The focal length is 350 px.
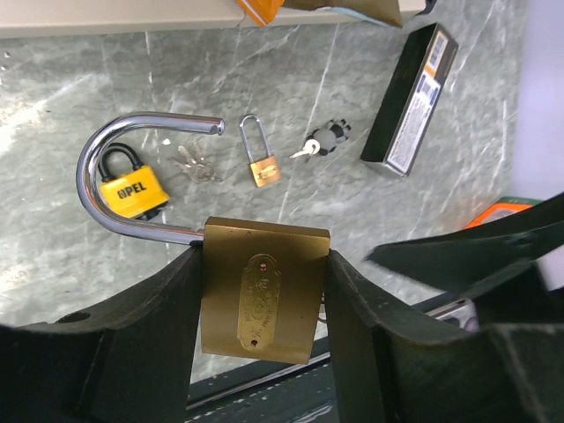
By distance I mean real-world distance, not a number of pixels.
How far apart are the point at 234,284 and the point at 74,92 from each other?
23.8 centimetres

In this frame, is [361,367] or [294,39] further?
[294,39]

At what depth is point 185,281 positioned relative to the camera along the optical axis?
0.368 ft

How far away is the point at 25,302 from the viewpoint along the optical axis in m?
0.283

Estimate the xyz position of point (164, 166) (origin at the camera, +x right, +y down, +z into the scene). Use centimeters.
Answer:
(-10.8, -4.4, 32.1)

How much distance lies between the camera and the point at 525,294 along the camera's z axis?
188mm

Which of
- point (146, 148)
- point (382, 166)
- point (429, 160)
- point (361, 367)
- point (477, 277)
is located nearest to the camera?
point (361, 367)

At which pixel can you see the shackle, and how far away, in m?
(89, 166), 0.144 m

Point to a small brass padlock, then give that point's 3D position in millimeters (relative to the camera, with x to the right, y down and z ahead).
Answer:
(263, 166), at (-18, -48, 359)

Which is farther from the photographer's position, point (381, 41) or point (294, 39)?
point (381, 41)

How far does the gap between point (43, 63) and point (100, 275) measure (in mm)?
179

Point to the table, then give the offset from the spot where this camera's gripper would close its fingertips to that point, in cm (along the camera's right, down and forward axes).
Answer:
(70, 256), offset (-17.5, 1.9, 14.5)

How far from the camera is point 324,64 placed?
38.8cm

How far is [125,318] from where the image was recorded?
7.4 centimetres

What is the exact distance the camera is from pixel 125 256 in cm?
31.6

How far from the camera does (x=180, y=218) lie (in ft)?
1.100

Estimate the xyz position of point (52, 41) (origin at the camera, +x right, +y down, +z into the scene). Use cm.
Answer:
(-17.8, -13.4, 26.6)

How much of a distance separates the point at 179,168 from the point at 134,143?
4.5cm

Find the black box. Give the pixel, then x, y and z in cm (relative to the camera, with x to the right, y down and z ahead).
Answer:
[410, 101], at (15.3, -13.2, 40.6)

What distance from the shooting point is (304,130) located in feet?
1.274

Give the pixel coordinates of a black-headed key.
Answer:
(327, 141)

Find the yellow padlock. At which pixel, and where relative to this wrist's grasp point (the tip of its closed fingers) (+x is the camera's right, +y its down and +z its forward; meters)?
(132, 189), offset (-0.117, -0.037, 0.136)

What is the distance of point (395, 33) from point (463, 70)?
14.7 centimetres
